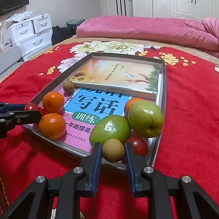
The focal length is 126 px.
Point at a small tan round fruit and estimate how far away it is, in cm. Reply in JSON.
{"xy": [112, 151], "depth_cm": 11.3}
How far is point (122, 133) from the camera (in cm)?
14.0
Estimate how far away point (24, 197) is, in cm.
4.6
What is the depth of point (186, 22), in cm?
74.4
